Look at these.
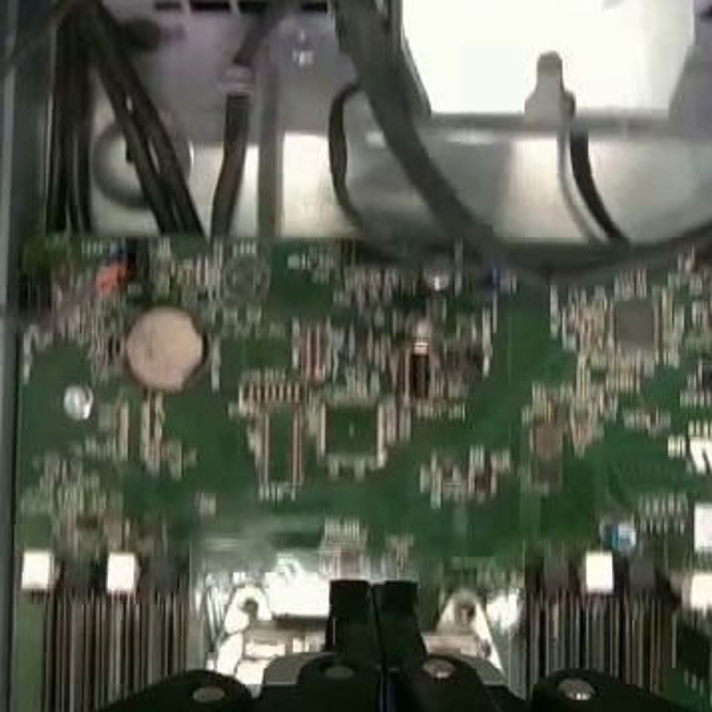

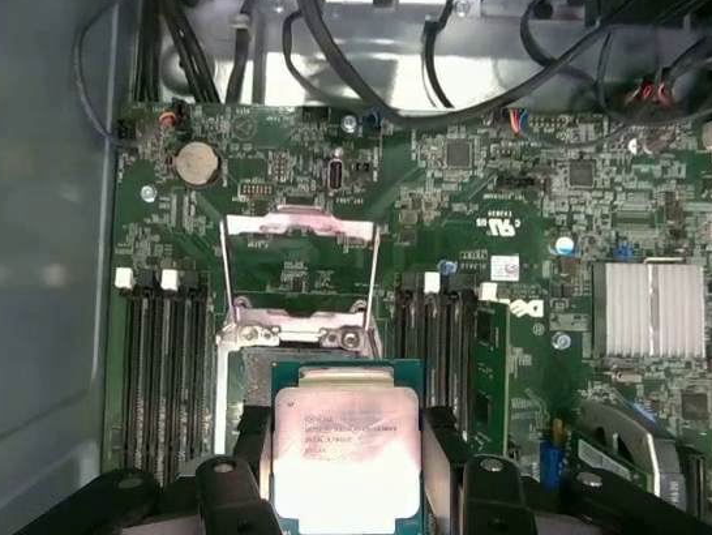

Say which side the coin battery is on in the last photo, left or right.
left
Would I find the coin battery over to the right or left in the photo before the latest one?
left
